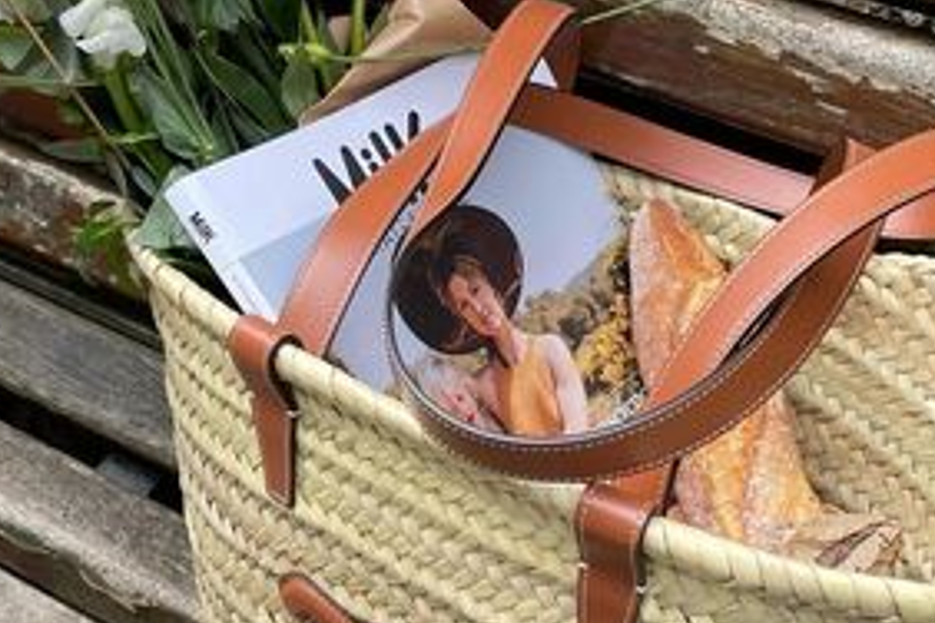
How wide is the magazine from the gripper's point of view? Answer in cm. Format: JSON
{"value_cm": 18.4}
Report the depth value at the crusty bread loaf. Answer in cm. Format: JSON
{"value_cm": 110.8}
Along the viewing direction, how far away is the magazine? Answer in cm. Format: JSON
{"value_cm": 110.8}
